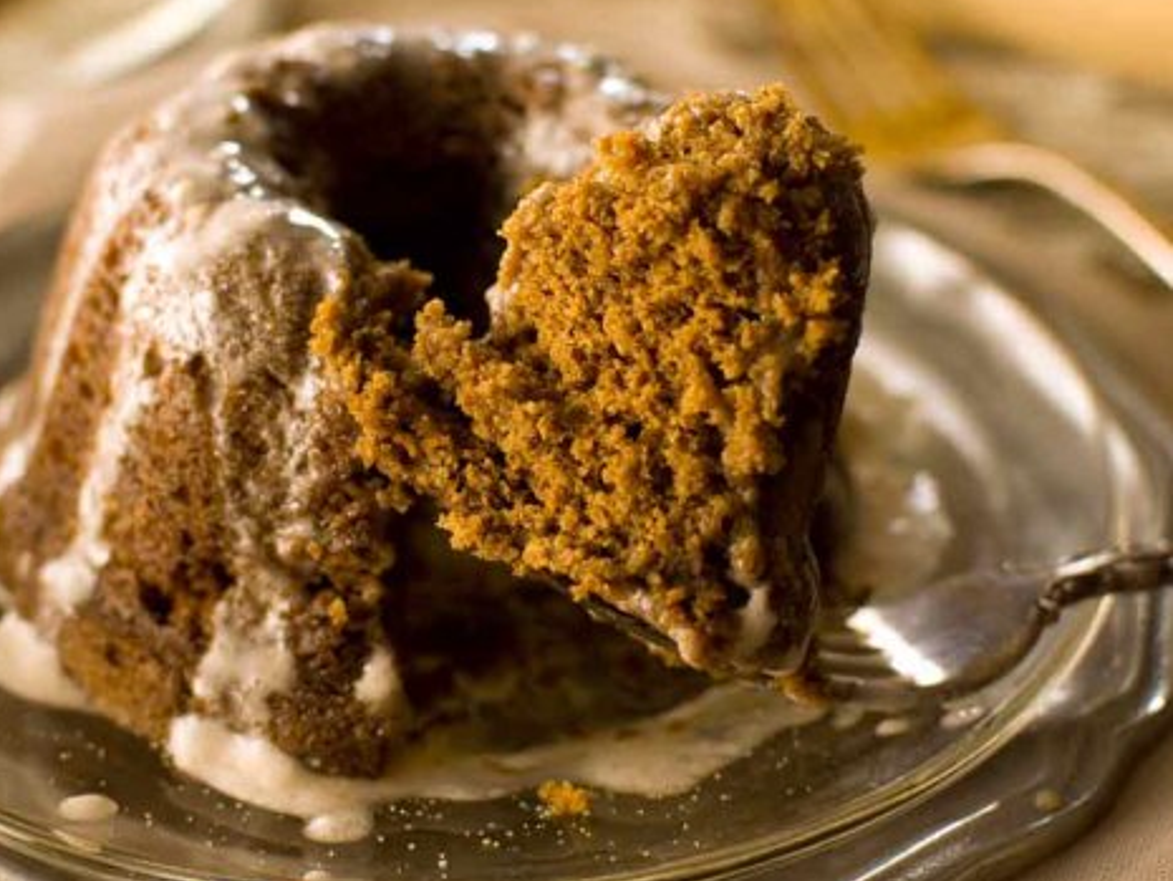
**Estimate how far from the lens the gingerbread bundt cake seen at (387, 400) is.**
0.369 m

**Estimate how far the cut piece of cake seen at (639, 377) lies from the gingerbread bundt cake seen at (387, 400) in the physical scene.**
0.030 m

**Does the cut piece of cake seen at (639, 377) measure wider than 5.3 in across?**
no

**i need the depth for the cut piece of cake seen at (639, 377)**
0.361 m

